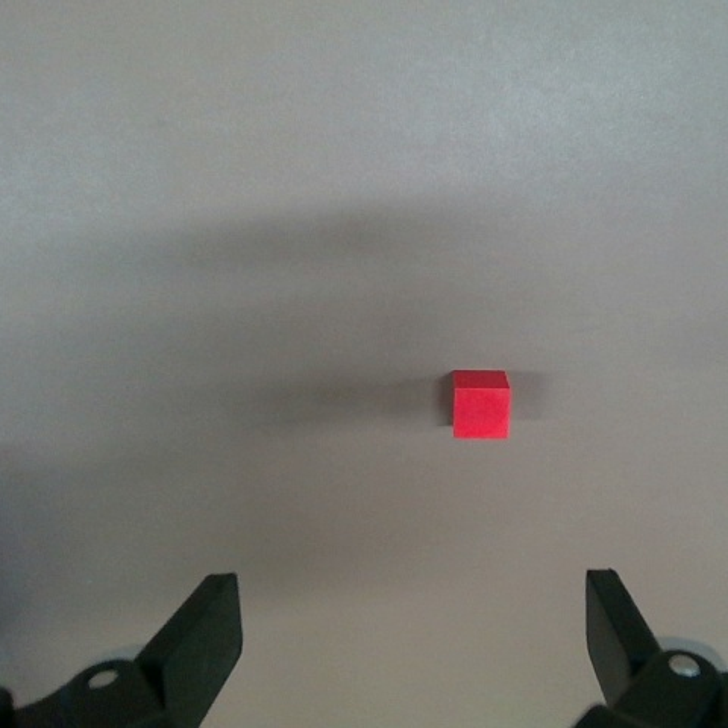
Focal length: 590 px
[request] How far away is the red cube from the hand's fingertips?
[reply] About 21.3 centimetres.
